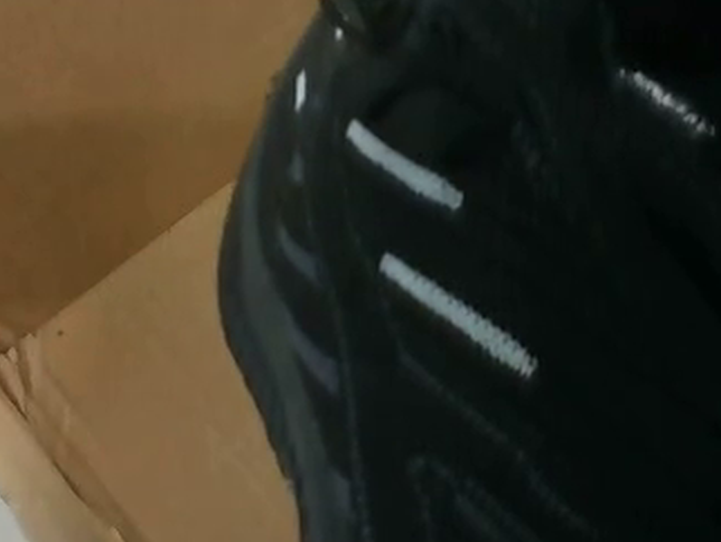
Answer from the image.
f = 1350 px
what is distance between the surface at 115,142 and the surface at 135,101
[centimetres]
Approx. 1.5 centimetres
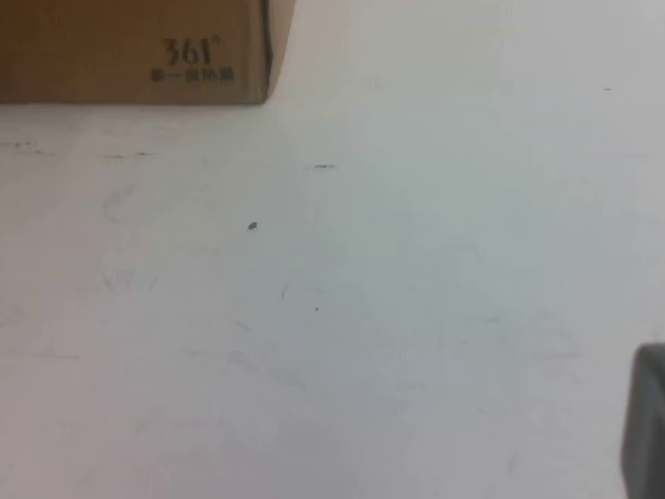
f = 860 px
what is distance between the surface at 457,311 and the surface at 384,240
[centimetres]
Approx. 4.5 centimetres
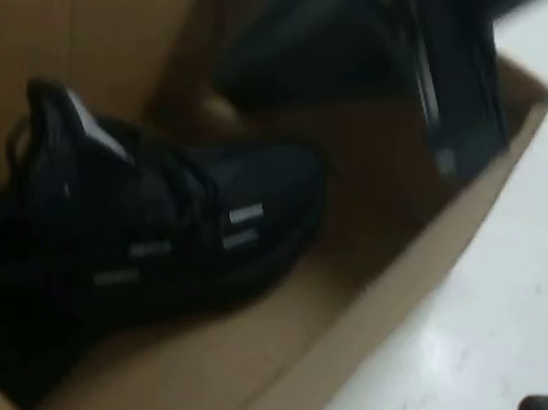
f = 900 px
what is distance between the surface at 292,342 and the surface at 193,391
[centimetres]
Approx. 6.3 centimetres
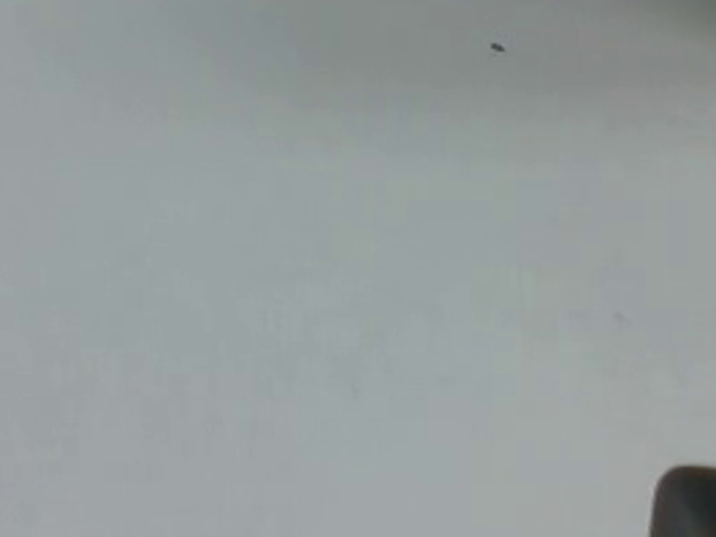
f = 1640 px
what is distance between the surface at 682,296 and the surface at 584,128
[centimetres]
Approx. 5.0 centimetres
